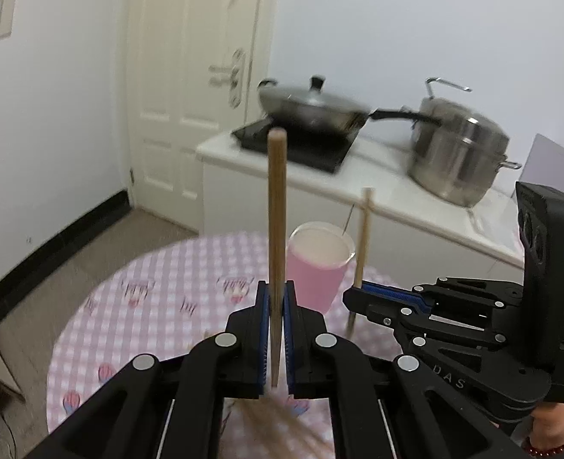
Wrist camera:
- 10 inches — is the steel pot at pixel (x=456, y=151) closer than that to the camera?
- No
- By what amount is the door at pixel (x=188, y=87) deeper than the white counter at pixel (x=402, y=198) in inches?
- The difference in camera distance, the door at pixel (x=188, y=87) minus the white counter at pixel (x=402, y=198), is 19.8 inches.
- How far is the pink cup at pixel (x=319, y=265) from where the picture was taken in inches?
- The distance from the camera to the pink cup at pixel (x=319, y=265) comes out to 11.6 inches.
